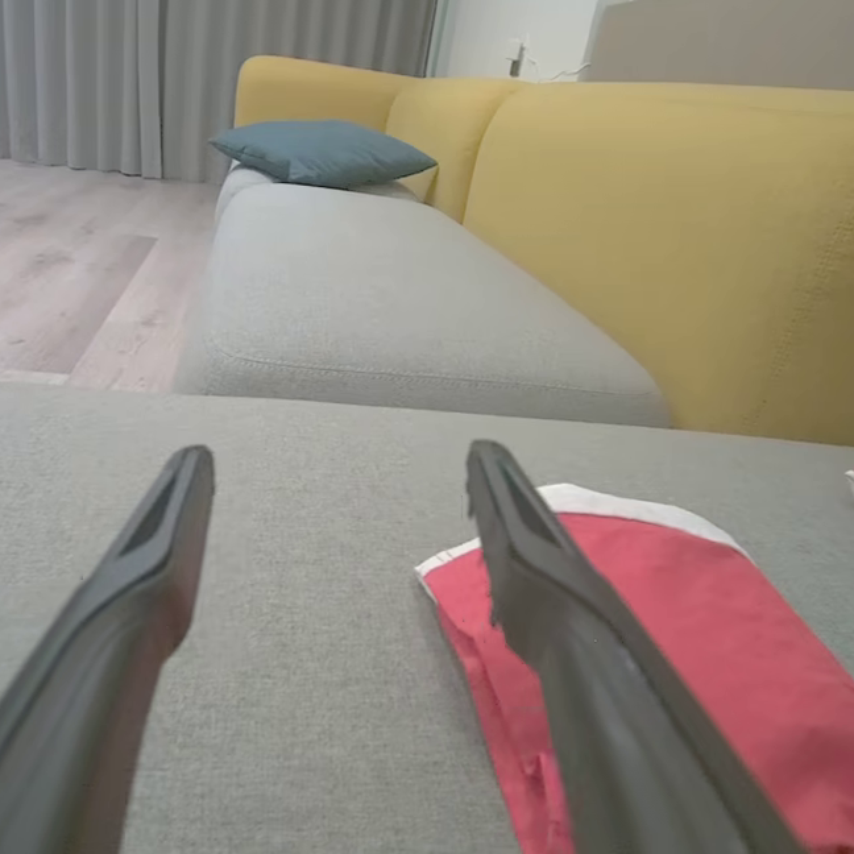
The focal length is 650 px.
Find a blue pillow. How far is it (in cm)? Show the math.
Pixel: (322, 152)
Edges: (220, 154), (425, 154)
Span in pixels = 425 - 220 = 205 px
True span ≈ 58.0 cm
Depth = focal length * true span / span in pixels = 650 * 58.0 / 205 = 183.9 cm
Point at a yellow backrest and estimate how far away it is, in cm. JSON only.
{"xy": [758, 249], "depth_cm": 67.9}
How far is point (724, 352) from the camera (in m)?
0.719
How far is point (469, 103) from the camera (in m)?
1.722
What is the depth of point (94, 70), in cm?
332.2
